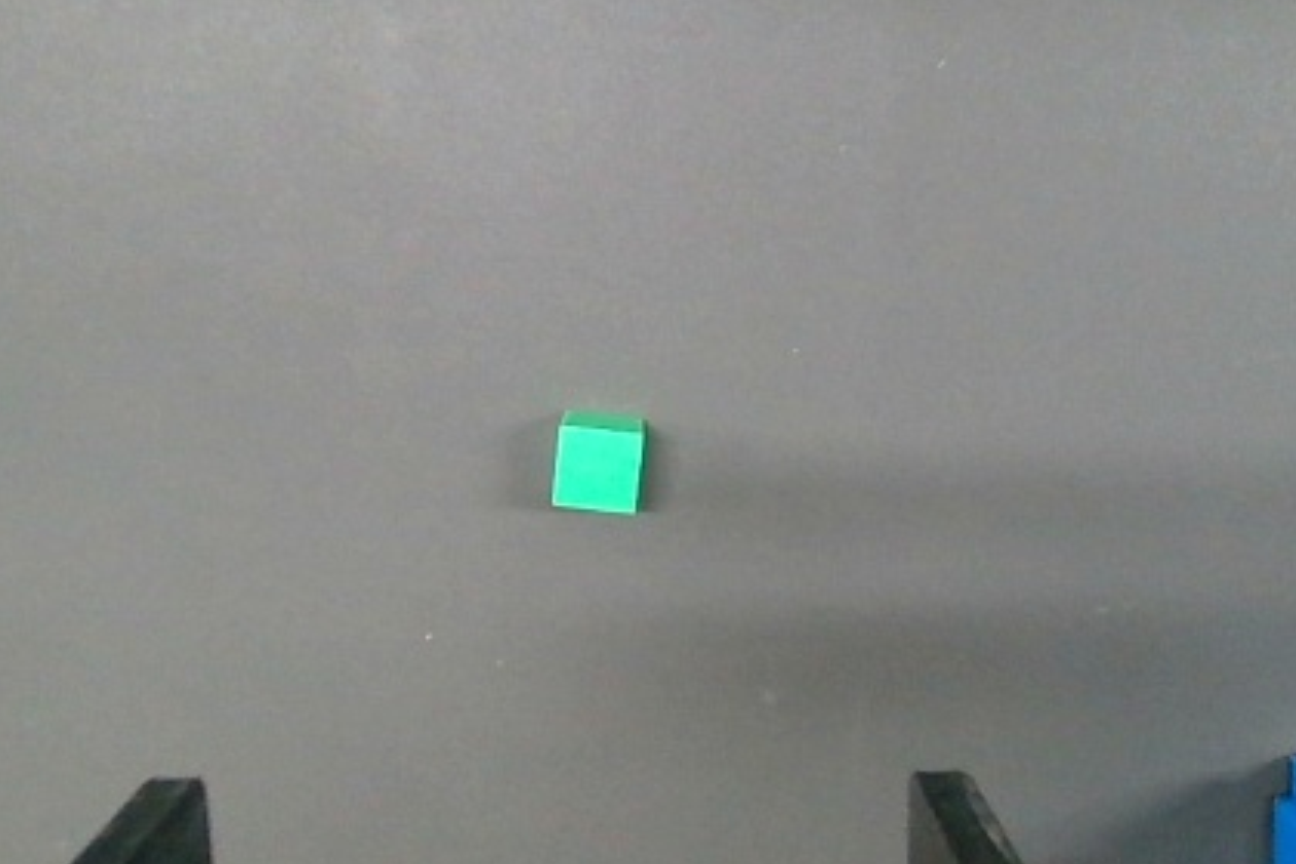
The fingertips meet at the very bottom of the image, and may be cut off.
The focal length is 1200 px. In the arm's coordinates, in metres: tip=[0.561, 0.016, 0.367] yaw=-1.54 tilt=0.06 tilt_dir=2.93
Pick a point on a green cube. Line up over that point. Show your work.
Green cube: at (600, 452)
Going straight down, the gripper lands at: (626, 435)
Gap right in the image ≈ -0.011 m
Gap up in the image ≈ -0.007 m
Image right, in the arm's axes = (cos(yaw), sin(yaw)) = (cos(-1.54), sin(-1.54)) = (0.031, -1.000)
Image up, in the arm's axes = (-sin(yaw), cos(yaw)) = (1.000, 0.031)
Move = gap right * image right + gap up * image up = -0.011 * (0.031, -1.000) + (-0.007) * (1.000, 0.031) = (-0.007, 0.011) m
New position = tip + move = (0.561, 0.016) + (-0.007, 0.011) = (0.554, 0.027) m
Length of the move = sqrt((-0.007)^2 + 0.011^2) = 0.013 m
Lined up before moving (within 0.02 m)? 0.013 < 0.02, so yes
